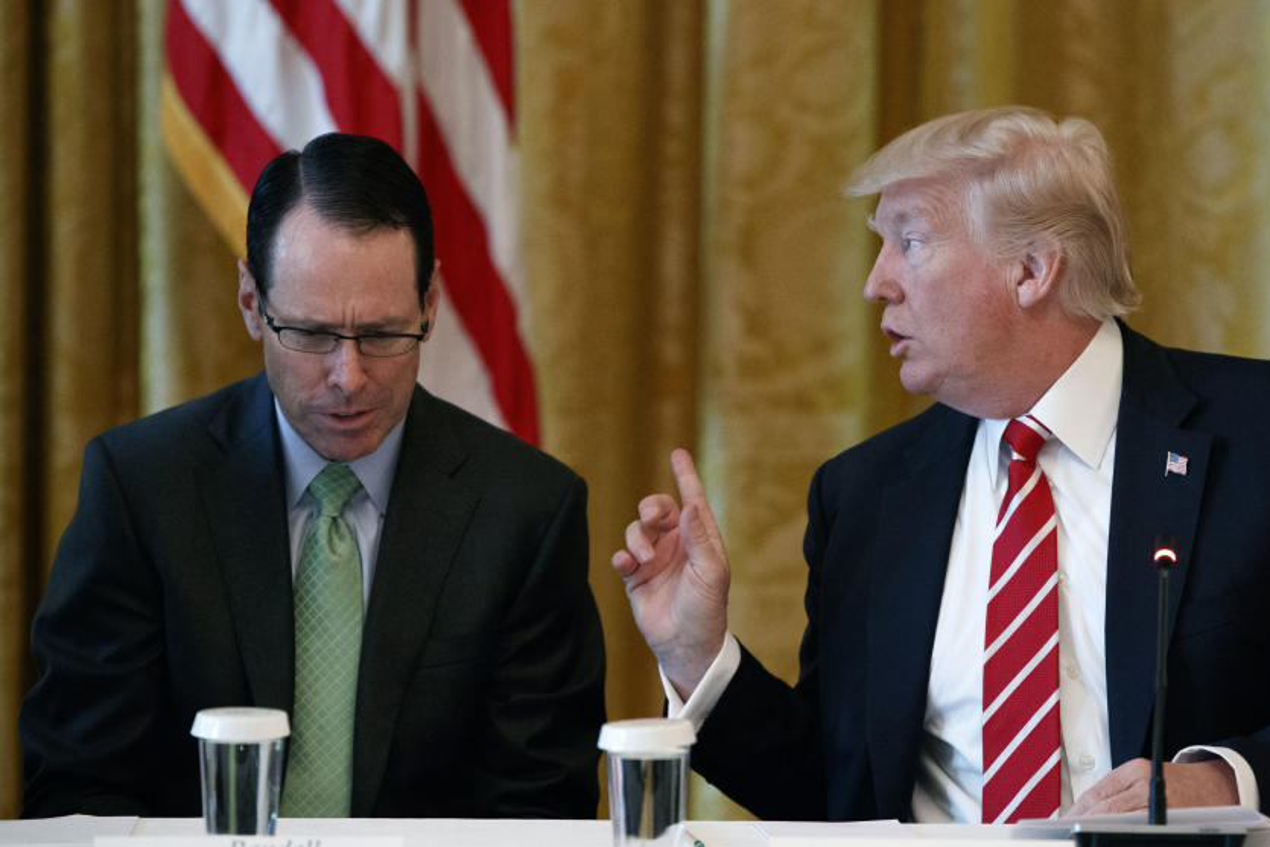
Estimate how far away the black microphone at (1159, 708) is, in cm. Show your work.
Edges: (1166, 546), (1157, 825)
Real span across the view ≈ 21.2 cm
Apparent span = √((1166 − 1157)² + (825 − 546)²) = 279 px
Focal length ≈ 6100 px
Depth = focal length × real span / apparent span = 6100 × 21.2 / 279 = 463.5 cm
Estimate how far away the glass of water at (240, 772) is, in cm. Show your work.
Edges: (240, 706), (240, 836)
Real span across the view ≈ 9.7 cm
Apparent span = 836 − 706 = 130 px
Depth = focal length × real span / apparent span = 6100 × 9.7 / 130 = 455.2 cm
